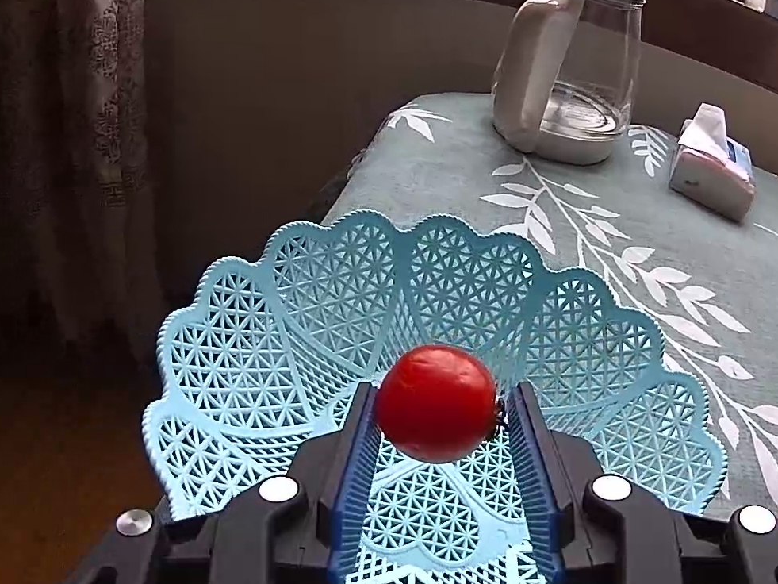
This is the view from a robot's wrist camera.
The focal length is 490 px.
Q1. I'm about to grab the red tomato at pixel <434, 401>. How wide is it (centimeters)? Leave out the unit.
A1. 2.9

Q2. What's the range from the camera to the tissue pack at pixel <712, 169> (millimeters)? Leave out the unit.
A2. 438

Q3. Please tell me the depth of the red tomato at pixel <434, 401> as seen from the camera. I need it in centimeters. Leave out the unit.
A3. 10.9

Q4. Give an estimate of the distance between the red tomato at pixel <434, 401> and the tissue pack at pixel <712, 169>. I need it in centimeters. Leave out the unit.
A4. 45.3

